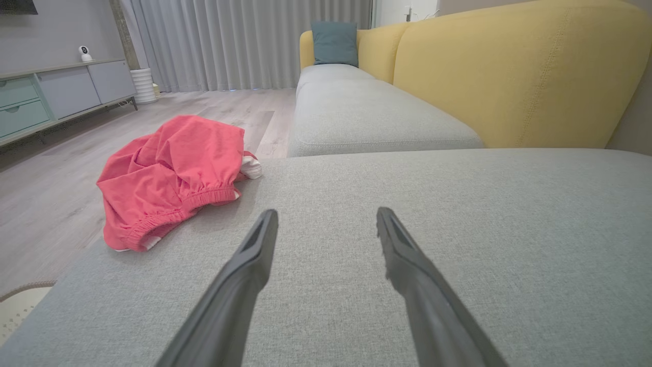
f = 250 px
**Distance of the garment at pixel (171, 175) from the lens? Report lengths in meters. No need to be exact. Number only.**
0.32

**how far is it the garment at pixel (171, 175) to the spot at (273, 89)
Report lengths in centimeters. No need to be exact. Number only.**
346

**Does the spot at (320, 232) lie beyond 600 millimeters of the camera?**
no

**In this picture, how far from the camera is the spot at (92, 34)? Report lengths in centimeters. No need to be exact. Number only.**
234

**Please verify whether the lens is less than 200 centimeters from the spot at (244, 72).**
no

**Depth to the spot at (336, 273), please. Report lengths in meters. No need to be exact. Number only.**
0.24

